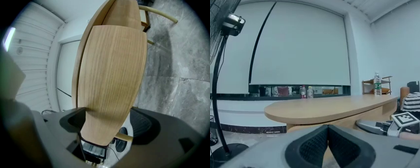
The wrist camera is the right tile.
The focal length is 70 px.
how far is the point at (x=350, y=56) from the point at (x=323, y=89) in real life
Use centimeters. 94.2 cm
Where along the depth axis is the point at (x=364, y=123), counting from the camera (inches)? 6.5 in
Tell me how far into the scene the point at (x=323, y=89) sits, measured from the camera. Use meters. 1.472 m
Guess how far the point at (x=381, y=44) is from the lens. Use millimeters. 1494 mm
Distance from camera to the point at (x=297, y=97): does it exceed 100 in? nope
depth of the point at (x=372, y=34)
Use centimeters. 165.6 cm
